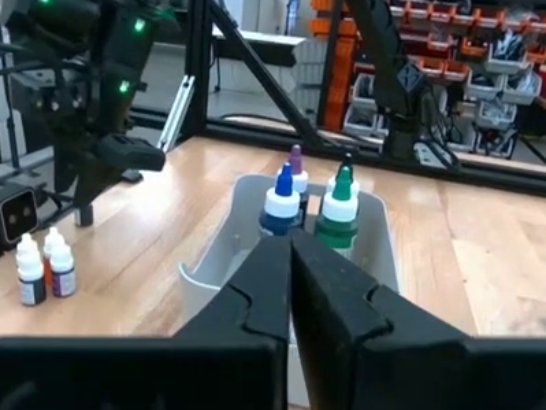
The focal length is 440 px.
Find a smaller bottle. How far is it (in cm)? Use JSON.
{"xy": [65, 285], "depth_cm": 35.8}
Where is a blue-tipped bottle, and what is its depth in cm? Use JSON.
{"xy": [279, 210], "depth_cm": 34.7}
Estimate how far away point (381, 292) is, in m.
0.07
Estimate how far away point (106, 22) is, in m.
0.39
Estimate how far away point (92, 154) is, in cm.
40.7
